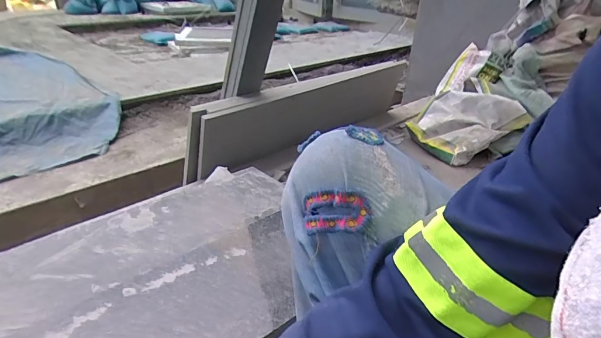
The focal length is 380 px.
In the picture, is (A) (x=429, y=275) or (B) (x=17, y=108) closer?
(A) (x=429, y=275)

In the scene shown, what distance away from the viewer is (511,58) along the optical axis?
4.847 ft

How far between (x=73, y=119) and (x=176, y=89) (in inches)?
18.91

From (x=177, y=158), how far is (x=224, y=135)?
35.2 centimetres

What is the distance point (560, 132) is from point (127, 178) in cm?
133.5

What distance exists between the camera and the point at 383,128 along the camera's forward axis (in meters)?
1.62

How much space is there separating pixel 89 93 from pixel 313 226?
163.7 cm

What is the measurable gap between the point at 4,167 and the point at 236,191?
1016mm

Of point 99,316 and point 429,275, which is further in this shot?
point 99,316

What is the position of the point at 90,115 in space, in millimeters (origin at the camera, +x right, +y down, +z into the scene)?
(-841, -214, 1529)

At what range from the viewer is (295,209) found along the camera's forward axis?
0.36 meters

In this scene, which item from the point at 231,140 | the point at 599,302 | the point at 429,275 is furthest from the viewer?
the point at 231,140

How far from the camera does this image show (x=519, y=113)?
1.36 metres

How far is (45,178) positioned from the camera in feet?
4.19

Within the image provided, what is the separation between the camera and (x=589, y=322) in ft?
0.59

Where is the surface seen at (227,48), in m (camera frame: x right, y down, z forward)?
(-0.496, -0.812, 2.583)

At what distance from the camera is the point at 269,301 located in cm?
51.4

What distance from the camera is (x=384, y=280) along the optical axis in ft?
0.90

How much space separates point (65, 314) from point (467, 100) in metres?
1.39

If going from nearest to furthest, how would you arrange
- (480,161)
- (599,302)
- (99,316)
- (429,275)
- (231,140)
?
(599,302), (429,275), (99,316), (231,140), (480,161)

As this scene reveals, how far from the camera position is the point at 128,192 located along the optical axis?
131.1 centimetres

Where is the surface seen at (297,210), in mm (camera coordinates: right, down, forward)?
(-3, 39, 359)

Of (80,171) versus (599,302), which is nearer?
(599,302)
